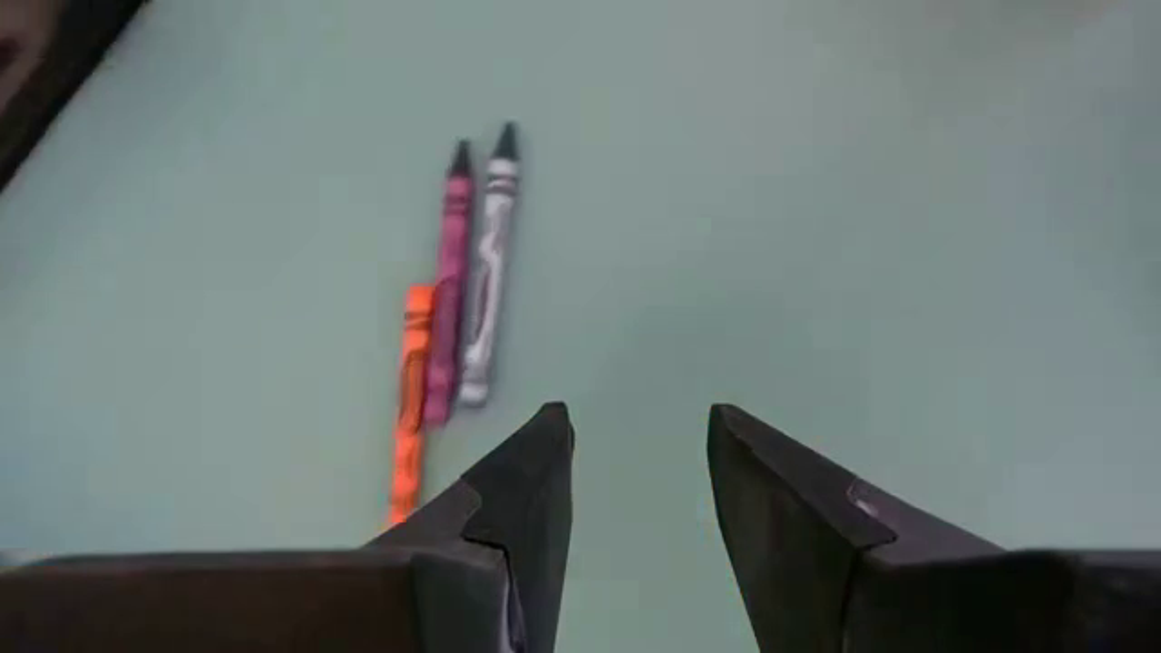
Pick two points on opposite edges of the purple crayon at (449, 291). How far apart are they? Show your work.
Physical span ≈ 9.3 cm
Endpoints: (436, 426), (465, 140)
Apparent span = √((465 - 436)² + (426 - 140)²) = 287 px
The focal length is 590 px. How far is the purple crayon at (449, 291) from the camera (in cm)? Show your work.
Depth = focal length × physical span / apparent span = 590 × 9.3 / 287 = 19.1 cm
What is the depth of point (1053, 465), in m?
0.187
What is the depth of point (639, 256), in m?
0.190
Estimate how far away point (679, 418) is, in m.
0.192
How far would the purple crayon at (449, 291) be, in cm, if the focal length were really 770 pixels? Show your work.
Depth = focal length × physical span / apparent span = 770 × 9.3 / 287 = 25.0 cm
